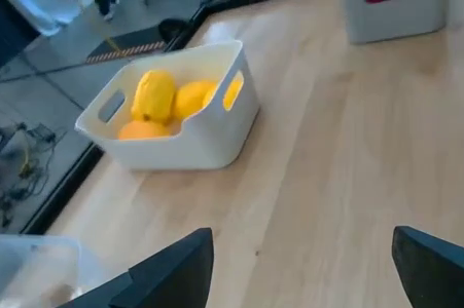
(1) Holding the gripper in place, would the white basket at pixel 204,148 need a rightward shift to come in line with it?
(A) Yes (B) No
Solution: (A) Yes
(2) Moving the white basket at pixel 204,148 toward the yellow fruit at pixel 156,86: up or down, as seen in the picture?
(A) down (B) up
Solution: (B) up
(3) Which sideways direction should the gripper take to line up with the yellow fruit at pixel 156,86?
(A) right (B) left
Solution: (B) left
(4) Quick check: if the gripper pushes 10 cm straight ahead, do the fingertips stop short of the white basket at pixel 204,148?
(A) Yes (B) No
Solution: (A) Yes
